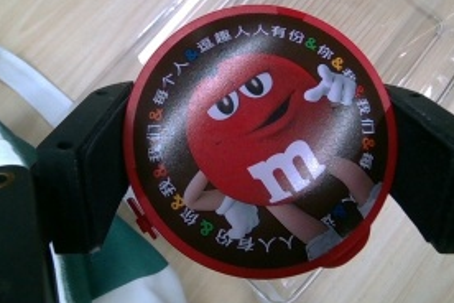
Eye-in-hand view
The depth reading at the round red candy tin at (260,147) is 7.5 cm.
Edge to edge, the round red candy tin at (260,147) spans 5.9 cm.
